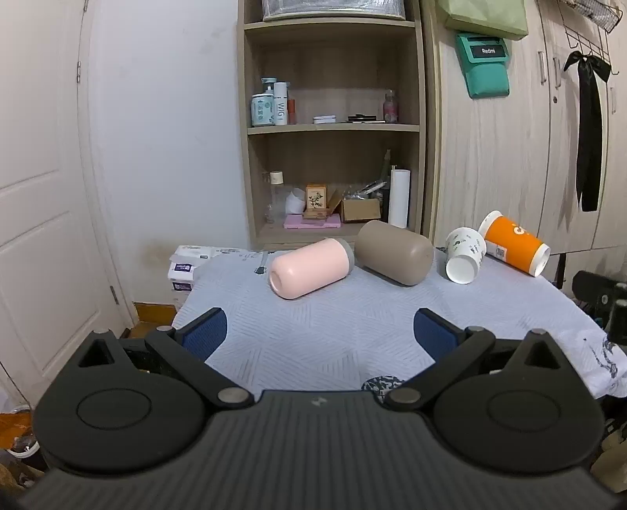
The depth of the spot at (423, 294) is 39 cm.
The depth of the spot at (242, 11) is 58 cm.
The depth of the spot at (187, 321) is 34 cm.
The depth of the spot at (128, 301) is 130 cm.
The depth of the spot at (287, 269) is 37 cm.
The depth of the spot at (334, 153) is 100 cm.
